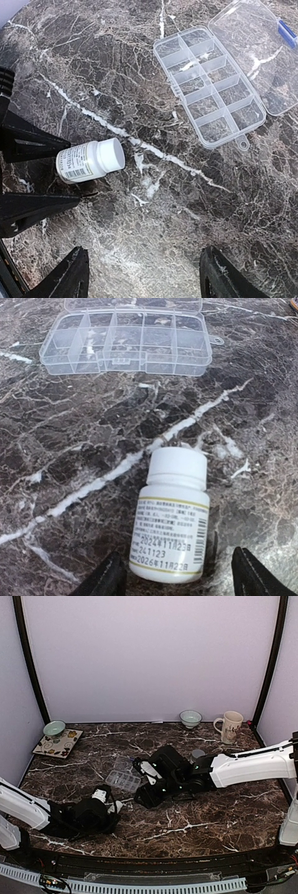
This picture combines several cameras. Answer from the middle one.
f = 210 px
To pick up the white pill bottle at pixel <171, 515>, how wide is it across, in centimeters? A rough figure will do.
Answer:
~3 cm.
distance from camera to the white pill bottle at pixel <171, 515>, in centimeters? A rough figure will do.
Answer:
~8 cm.
